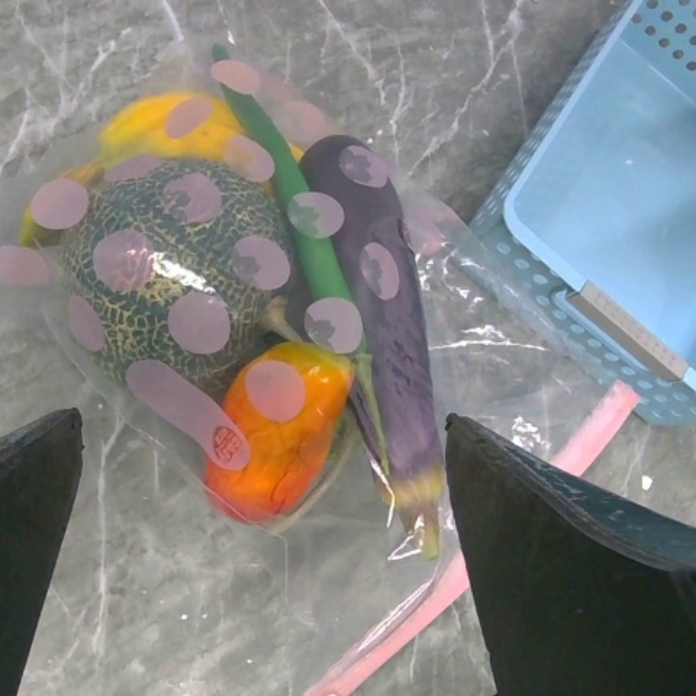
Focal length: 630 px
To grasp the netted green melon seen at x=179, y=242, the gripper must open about 9.4 cm.
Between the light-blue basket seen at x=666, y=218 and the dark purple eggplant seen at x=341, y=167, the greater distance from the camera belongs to the light-blue basket.
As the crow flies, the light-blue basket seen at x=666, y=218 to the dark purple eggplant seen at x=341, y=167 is 32.5 cm.
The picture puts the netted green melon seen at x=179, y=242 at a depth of 25.7 cm.
